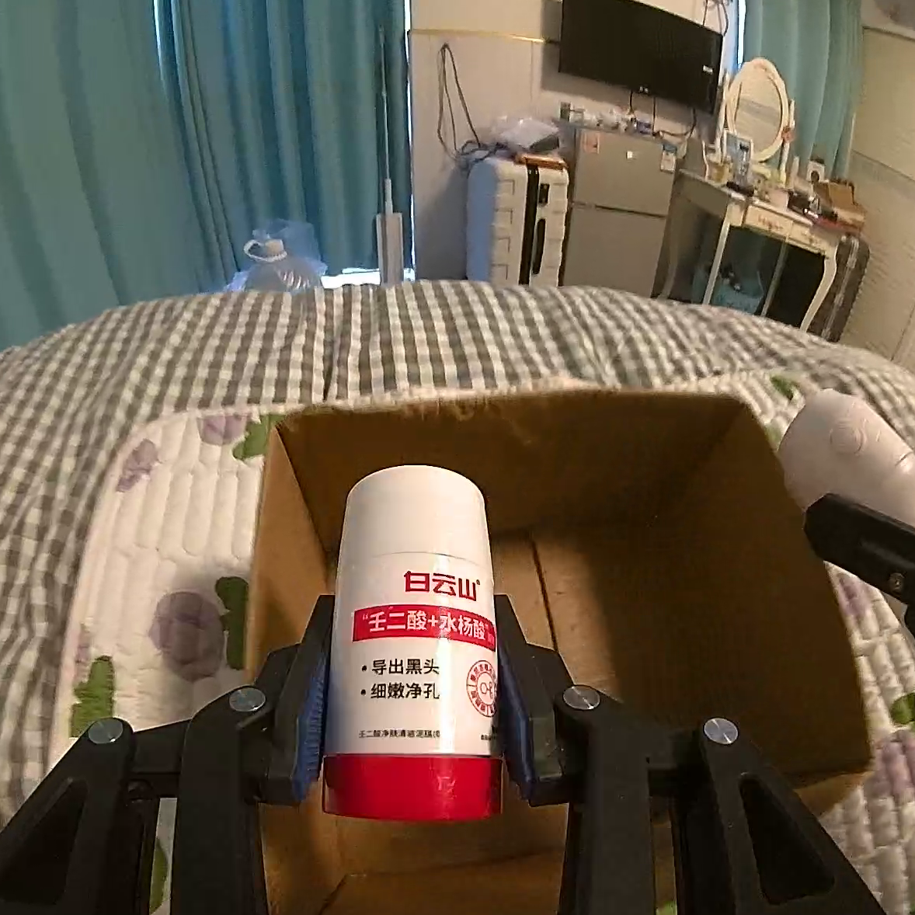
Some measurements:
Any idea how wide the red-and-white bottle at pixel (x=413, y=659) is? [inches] 1.2
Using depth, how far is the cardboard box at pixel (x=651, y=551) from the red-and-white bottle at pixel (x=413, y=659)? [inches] 9.1
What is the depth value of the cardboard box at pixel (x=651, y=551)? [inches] 10.2
